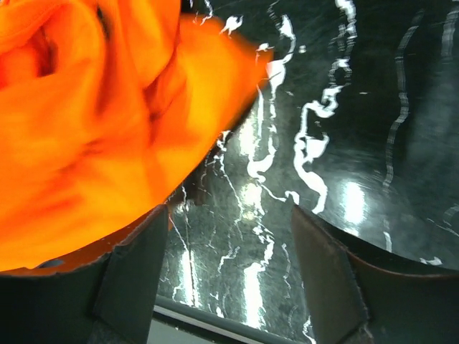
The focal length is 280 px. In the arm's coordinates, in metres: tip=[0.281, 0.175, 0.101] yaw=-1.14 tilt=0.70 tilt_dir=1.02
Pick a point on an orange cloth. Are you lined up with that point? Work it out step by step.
Orange cloth: pixel (110, 117)
Spot straight below the gripper: (277, 168)
Gap right in the image ≈ -0.103 m
Gap up in the image ≈ 0.044 m
Image right, in the arm's axes = (cos(yaw), sin(yaw)) = (cos(-1.14), sin(-1.14)) = (0.418, -0.909)
Image up, in the arm's axes = (-sin(yaw), cos(yaw)) = (0.909, 0.418)
Move = gap right × image right + gap up × image up = -0.103 × (0.418, -0.909) + 0.044 × (0.909, 0.418) = (-0.003, 0.112) m
New position = tip + move = (0.281, 0.175) + (-0.003, 0.112) = (0.278, 0.287) m
Length of the move = √((-0.003)² + 0.112²) = 0.112 m
Lined up (within 0.02 m)? 0.112 ≥ 0.02, so no
